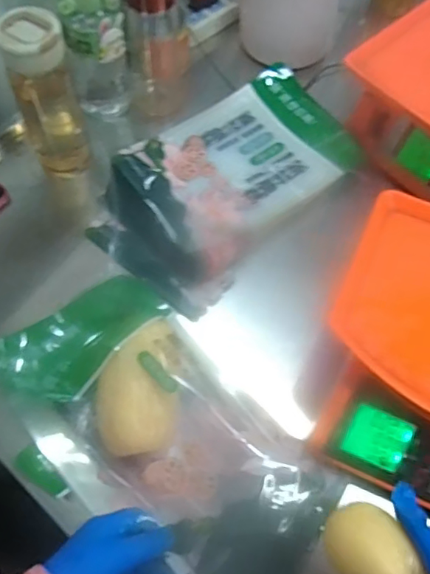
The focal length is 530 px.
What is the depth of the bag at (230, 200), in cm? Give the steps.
Edge pixels: (123, 269), (305, 92)
Real size ~ 34.3 cm
Size in pixels = sqrt((305 - 123)**2 + (269 - 92)**2) = 254 px
Distance = focal length * real size / size in pixels = 530 * 34.3 / 254 = 71.6 cm
